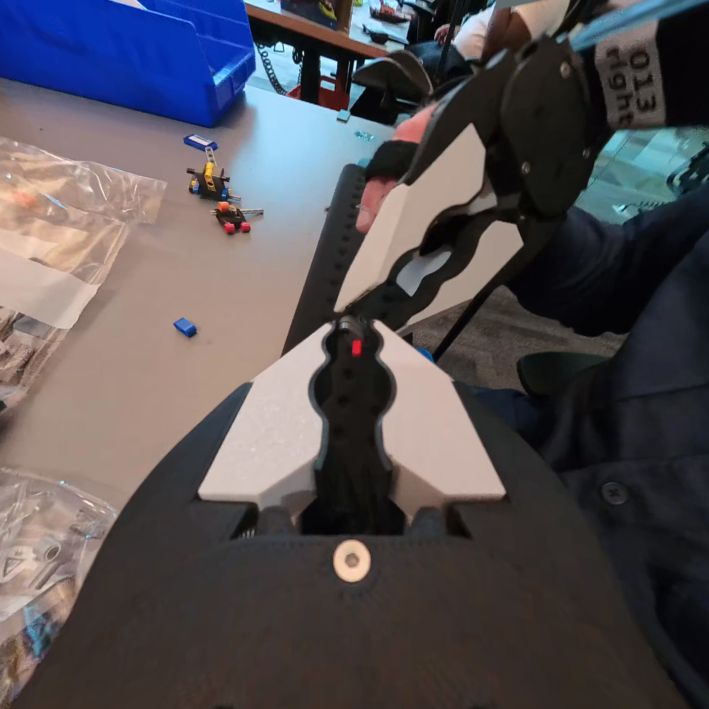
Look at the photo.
From the camera's point of view, is pixel (294, 255) or pixel (285, 363) farther away? pixel (294, 255)
Taking depth into account, what's the distance between pixel (662, 397) and pixel (294, 255)? Report lengths in cm. Digits only. 31.0
Of pixel (252, 582) and pixel (610, 62), which sits deeper in the scene? pixel (610, 62)
